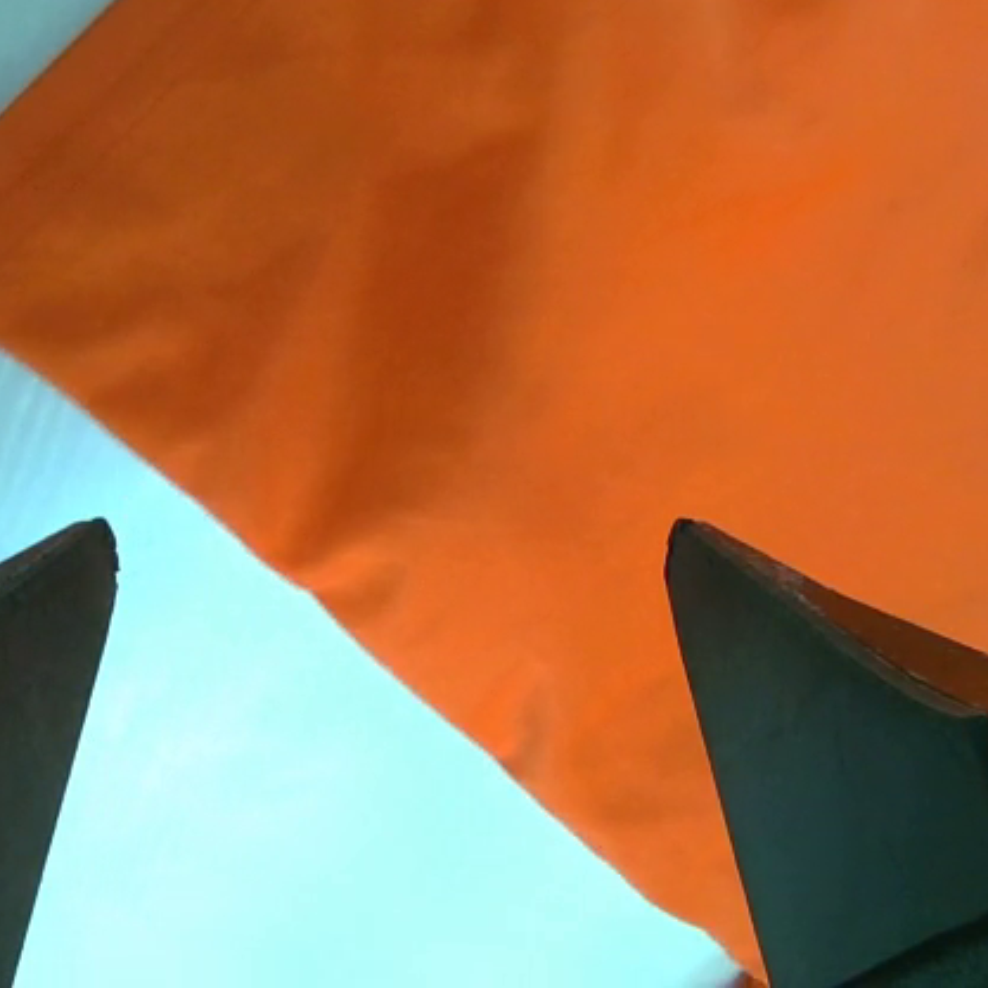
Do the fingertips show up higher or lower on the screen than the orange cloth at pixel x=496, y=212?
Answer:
The fingertips are lower in the picture.
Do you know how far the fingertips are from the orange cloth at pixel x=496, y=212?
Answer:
Measured at the fingertips, my distance to the orange cloth is 3.1 inches.
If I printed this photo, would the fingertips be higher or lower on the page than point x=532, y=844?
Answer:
In the photo, the fingertips appear higher than point x=532, y=844.
